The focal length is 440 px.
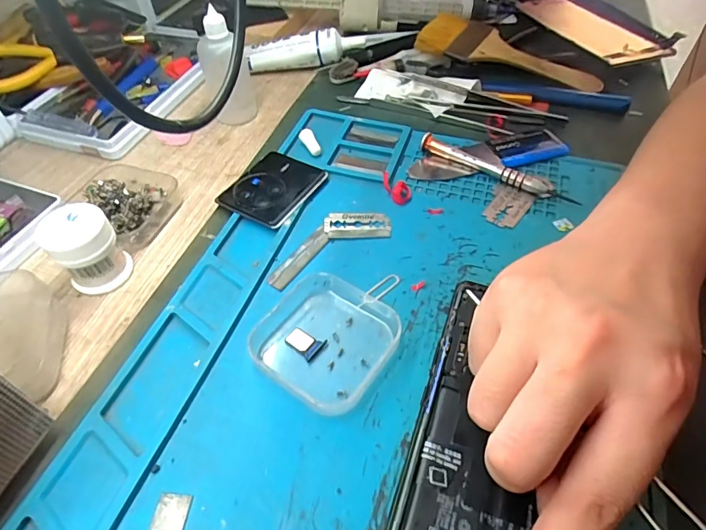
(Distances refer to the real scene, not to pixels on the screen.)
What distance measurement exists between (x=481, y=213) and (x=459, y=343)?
0.102m

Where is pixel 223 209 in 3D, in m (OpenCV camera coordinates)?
(-0.085, -0.036, 0.293)

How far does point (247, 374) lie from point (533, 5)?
47.8 centimetres

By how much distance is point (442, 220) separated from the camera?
28.5cm

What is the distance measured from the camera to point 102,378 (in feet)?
0.733

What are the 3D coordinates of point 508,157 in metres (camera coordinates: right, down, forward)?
(0.112, -0.078, 0.321)

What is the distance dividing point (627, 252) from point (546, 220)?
10.3cm

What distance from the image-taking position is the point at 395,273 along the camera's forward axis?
10.27 inches

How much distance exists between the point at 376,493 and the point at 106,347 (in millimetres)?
160

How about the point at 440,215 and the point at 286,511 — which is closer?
the point at 286,511

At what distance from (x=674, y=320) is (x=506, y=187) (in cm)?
16.3

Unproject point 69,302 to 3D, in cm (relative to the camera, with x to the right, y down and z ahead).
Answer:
(-16.4, 2.2, 25.7)

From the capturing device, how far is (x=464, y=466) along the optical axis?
7.29 inches

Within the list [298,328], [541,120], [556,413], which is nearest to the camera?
[556,413]

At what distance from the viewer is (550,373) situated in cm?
15.0

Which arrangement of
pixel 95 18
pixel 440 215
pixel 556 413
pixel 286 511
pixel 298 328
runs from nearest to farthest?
1. pixel 556 413
2. pixel 286 511
3. pixel 298 328
4. pixel 440 215
5. pixel 95 18

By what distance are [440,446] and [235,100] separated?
0.998ft

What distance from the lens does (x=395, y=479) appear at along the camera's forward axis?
0.189m

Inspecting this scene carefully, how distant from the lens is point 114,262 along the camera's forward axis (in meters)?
0.255

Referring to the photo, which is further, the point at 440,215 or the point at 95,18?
the point at 95,18

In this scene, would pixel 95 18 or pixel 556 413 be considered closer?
pixel 556 413

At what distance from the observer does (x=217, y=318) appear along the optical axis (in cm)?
23.8

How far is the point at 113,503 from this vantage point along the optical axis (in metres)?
0.181
